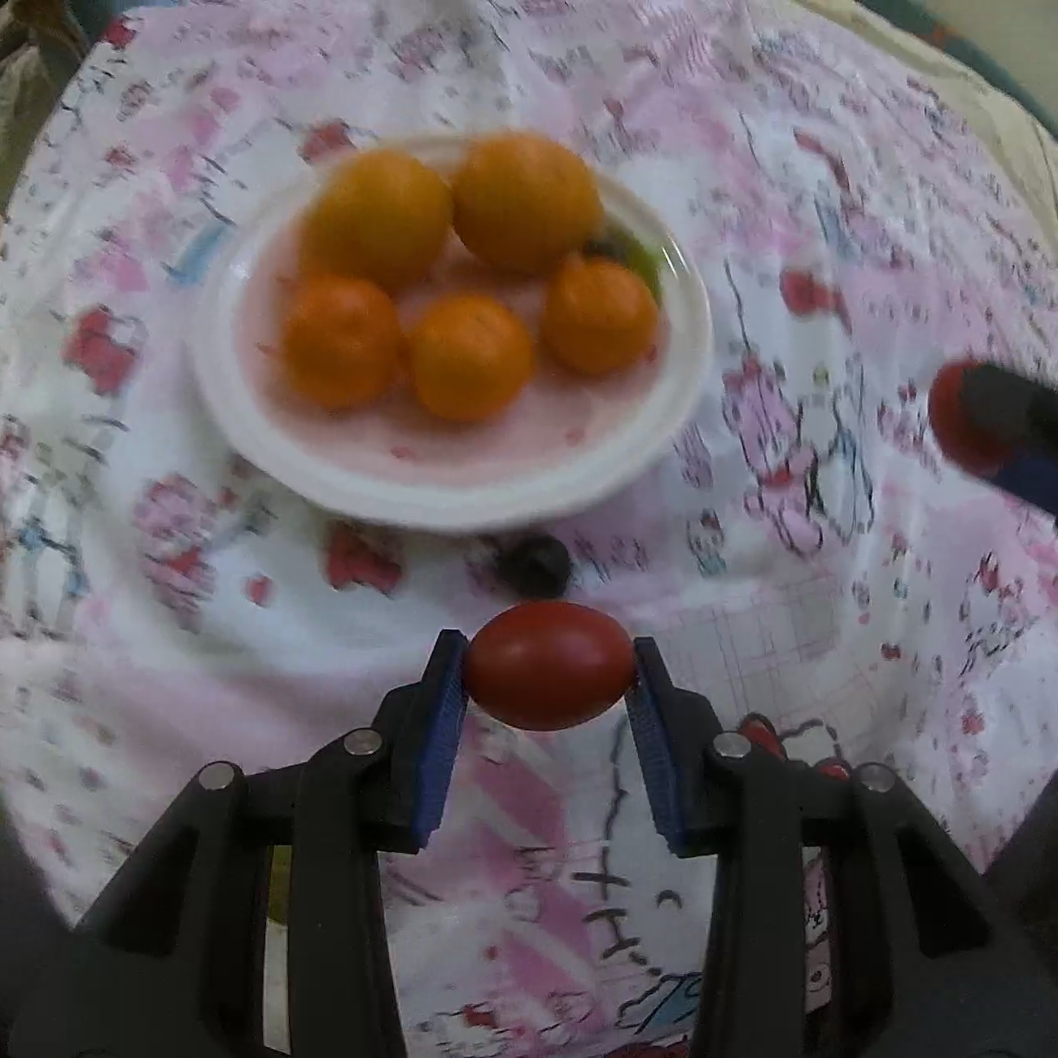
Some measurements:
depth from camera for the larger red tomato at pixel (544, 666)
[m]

Close to 0.101m.

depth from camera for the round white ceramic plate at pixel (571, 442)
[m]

Close to 0.170m.

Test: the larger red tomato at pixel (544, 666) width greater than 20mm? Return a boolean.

True

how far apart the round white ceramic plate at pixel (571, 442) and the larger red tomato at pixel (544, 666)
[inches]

Roughly 3.6in.

